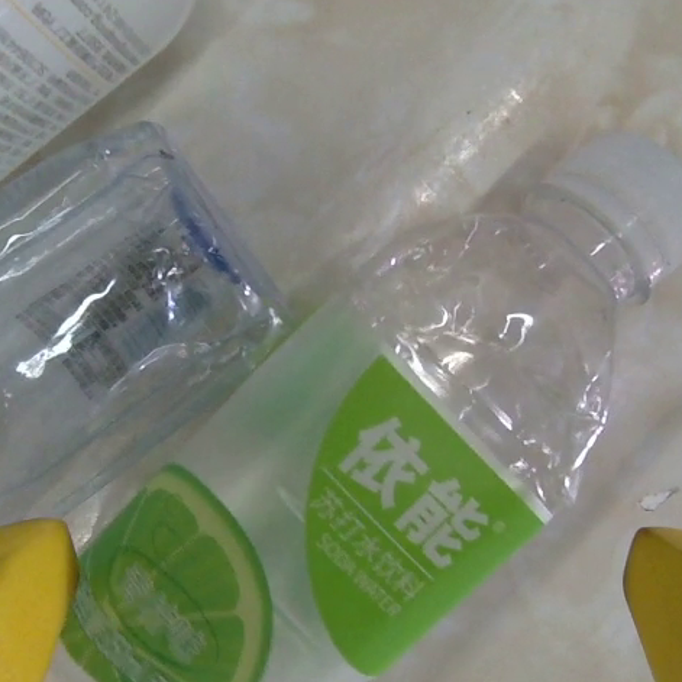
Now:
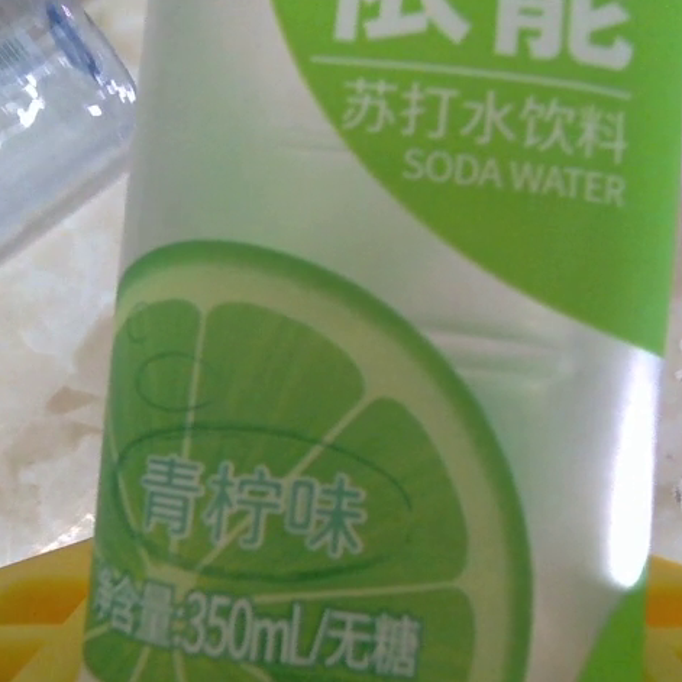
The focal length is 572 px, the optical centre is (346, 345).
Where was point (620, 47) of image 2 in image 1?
moved
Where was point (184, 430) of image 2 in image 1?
moved
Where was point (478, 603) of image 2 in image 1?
out of view
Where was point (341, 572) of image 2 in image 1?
moved
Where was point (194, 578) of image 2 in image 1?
moved
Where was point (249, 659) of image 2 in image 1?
moved
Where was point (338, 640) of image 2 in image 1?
moved
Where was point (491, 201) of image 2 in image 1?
moved
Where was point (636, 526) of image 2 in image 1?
out of view
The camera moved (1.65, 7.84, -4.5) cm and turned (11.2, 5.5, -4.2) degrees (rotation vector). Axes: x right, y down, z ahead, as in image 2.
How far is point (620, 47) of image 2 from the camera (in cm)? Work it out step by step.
In image 1: it moved, so can't triangulate
Estimated depth ≈ 4.8 cm
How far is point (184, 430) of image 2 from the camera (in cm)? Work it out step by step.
In image 1: it moved, so can't triangulate
Estimated depth ≈ 4.9 cm
